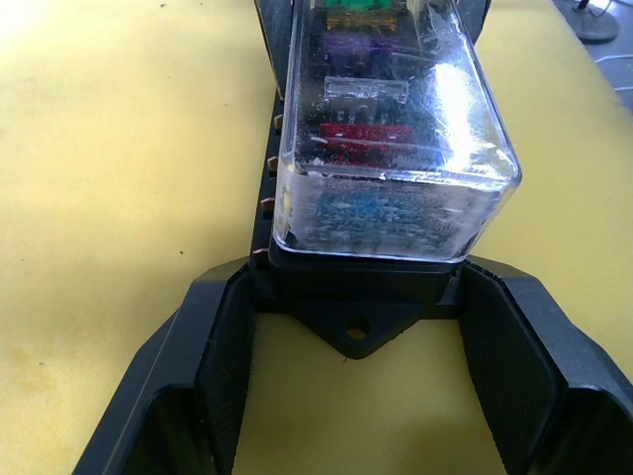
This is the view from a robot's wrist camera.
Q1. Next: pixel (42, 234) or pixel (442, 181), which is closer to the camera?
A) pixel (42, 234)
B) pixel (442, 181)
A1. B

Q2. Does pixel (377, 93) or pixel (124, 94) sit farther from the camera?
A) pixel (124, 94)
B) pixel (377, 93)
A2. A

Q3. Is pixel (250, 230) or pixel (393, 400) the nearer one?
A) pixel (250, 230)
B) pixel (393, 400)
A3. B

Q4. Estimate the distance between the camera and pixel (111, 354).
A) 0.312m
B) 0.091m
C) 0.168m
A4. B

